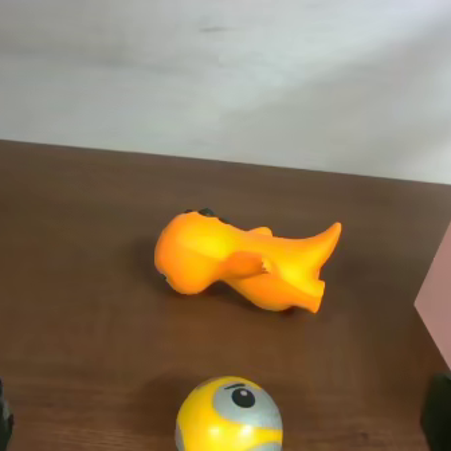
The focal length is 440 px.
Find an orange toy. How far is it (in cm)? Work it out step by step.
Location: (267, 266)
Edges: (156, 250), (320, 268)
Size in the image = sqrt((320 - 156)^2 + (268 - 250)^2) = 165 px
Physical size ≈ 12.8 cm
Distance = focal length * physical size / size in the image = 440 * 12.8 / 165 = 34.1 cm
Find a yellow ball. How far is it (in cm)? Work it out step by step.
Location: (228, 418)
Edges: (176, 430), (281, 430)
Size in the image = 281 - 176 = 105 px
Physical size ≈ 5.5 cm
Distance = focal length * physical size / size in the image = 440 * 5.5 / 105 = 23.0 cm
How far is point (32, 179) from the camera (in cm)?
52.4
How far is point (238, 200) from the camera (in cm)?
52.0
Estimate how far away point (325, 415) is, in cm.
28.2
